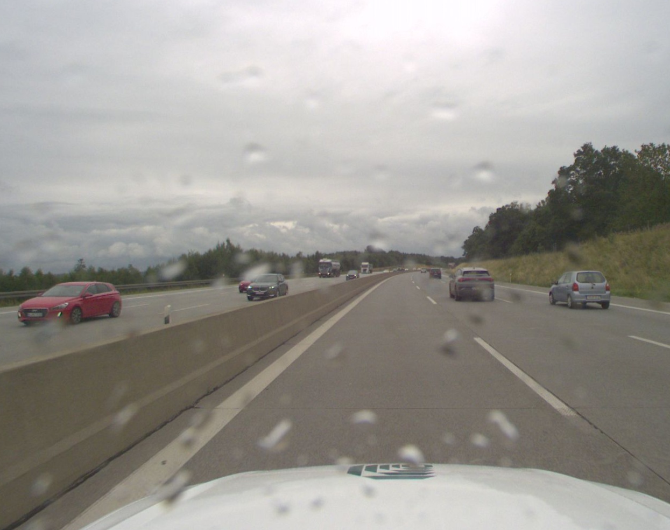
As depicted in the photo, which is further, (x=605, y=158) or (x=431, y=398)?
(x=605, y=158)

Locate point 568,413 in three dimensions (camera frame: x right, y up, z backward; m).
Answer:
(2.46, -1.53, -5.24)

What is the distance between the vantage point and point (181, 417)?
558 cm

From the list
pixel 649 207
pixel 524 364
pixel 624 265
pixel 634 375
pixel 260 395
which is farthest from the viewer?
pixel 649 207

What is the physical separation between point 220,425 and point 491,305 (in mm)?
17306

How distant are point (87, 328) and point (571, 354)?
49.6ft

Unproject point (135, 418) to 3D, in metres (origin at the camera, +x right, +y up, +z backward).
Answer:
(-1.76, -1.37, -4.91)

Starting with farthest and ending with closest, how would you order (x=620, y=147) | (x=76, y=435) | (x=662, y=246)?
(x=620, y=147) → (x=662, y=246) → (x=76, y=435)

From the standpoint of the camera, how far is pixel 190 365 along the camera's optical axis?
21.0 ft

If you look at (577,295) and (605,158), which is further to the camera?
(605,158)

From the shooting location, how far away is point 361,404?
590 cm

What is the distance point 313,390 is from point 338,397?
51cm

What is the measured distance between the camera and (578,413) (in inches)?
208

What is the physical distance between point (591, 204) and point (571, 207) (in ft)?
9.75

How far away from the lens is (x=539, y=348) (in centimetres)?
958

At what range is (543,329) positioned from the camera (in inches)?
499

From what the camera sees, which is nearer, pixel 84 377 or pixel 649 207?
pixel 84 377

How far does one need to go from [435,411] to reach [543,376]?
2.49m

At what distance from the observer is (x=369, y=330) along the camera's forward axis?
13.1 meters

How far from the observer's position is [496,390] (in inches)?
250

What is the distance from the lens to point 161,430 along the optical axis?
522cm

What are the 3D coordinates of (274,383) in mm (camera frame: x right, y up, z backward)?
(-754, -1551, -7019)

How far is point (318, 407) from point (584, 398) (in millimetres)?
3040
